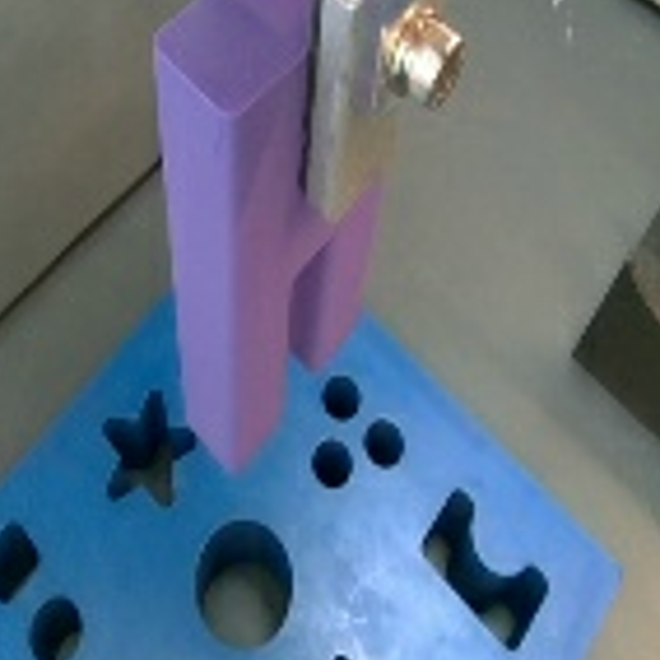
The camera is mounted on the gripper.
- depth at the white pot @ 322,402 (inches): No white pot visible.
- depth reading for the spot at 369,81 (inches): 4.9
